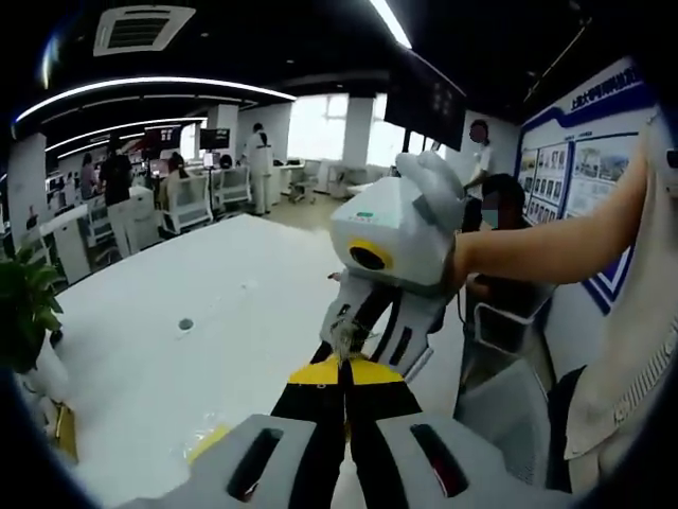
Of the two, the surface at (243, 205) and the surface at (191, 108), which one is farther back?
the surface at (191, 108)
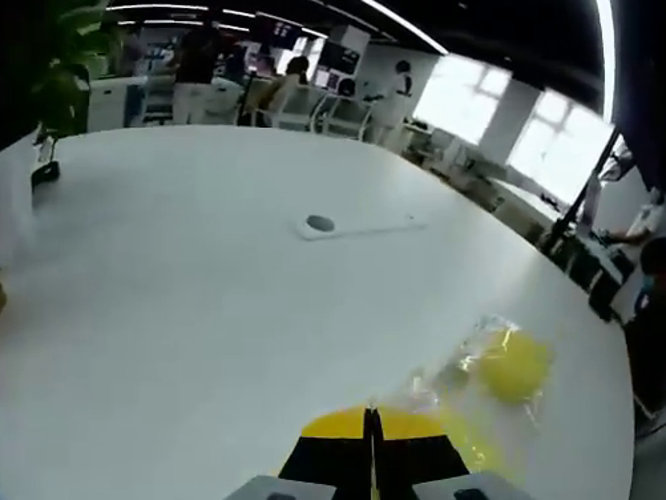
Of the two, the surface at (576, 334) and the surface at (598, 382), which one is farther back?
the surface at (576, 334)
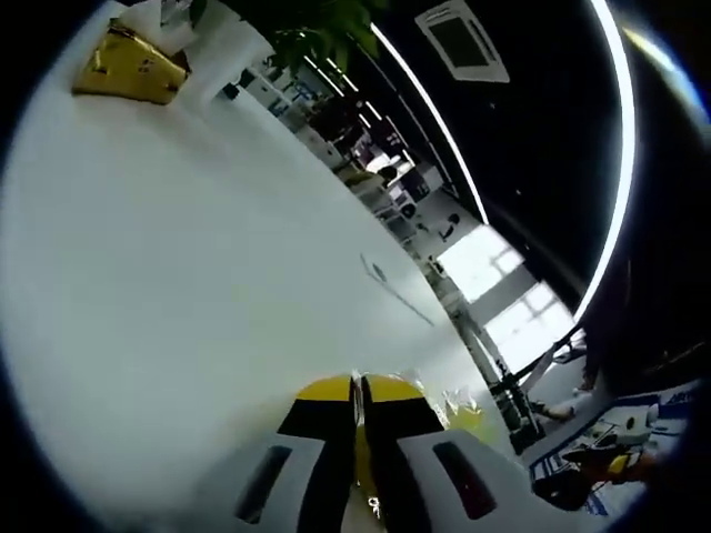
Of the two, the surface at (311, 124) and the surface at (473, 278), which one is farther back?
the surface at (473, 278)
